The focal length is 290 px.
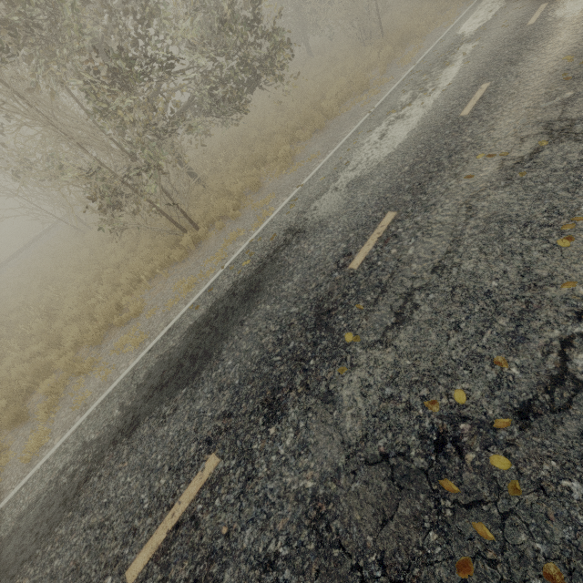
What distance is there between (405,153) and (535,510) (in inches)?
265

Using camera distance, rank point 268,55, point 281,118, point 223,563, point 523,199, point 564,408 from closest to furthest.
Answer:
point 564,408 → point 223,563 → point 523,199 → point 268,55 → point 281,118

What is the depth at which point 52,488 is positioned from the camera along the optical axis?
4902mm

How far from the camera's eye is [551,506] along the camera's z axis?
2287mm

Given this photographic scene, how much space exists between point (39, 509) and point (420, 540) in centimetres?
580

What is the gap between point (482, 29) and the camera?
33.0 ft

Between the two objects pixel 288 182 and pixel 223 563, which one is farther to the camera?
pixel 288 182

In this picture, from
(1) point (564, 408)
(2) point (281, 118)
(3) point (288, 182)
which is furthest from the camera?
(2) point (281, 118)

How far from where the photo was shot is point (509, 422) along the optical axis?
8.92ft

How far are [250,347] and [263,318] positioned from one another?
0.60 metres

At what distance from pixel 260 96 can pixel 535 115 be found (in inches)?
841

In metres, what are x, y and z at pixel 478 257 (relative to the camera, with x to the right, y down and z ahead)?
(2.59, -0.47, 4.04)

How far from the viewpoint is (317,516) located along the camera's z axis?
2.89 metres

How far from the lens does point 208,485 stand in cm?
361

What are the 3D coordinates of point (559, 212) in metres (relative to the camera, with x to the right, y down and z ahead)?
(3.64, -1.07, 3.95)

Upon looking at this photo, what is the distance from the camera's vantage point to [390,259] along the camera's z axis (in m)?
4.75

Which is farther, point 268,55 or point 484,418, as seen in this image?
point 268,55

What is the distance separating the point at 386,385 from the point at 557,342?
1.76m

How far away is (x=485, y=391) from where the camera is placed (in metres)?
2.98

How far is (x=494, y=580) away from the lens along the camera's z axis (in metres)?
2.17

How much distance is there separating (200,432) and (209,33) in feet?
48.8

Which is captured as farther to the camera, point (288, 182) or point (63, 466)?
point (288, 182)

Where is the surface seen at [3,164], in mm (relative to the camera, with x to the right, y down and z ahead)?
(-16273, -7173, 16453)
